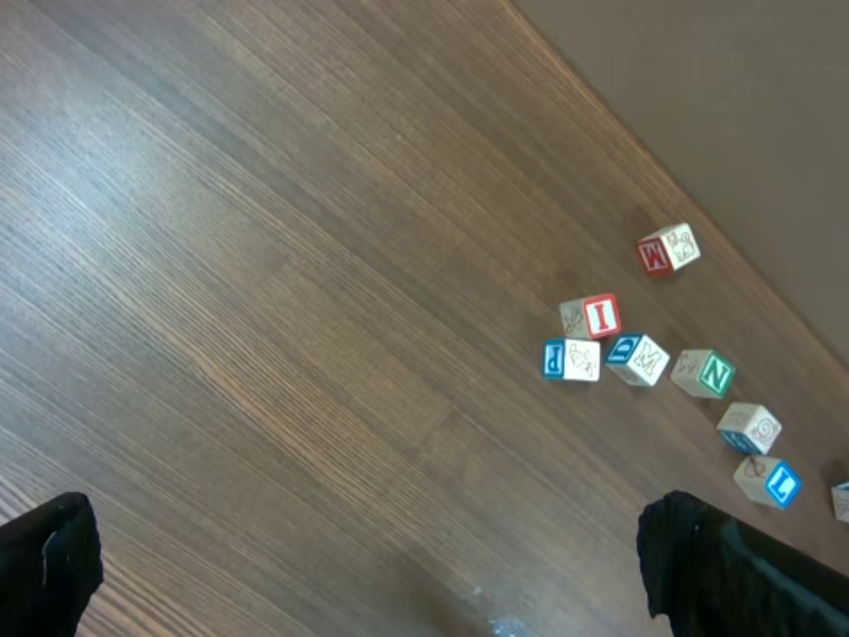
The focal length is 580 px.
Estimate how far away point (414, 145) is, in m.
0.44
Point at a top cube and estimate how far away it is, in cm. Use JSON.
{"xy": [667, 248], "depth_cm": 45.9}
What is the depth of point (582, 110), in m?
0.49
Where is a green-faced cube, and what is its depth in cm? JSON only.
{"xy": [703, 374], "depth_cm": 46.0}
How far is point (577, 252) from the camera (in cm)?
47.3
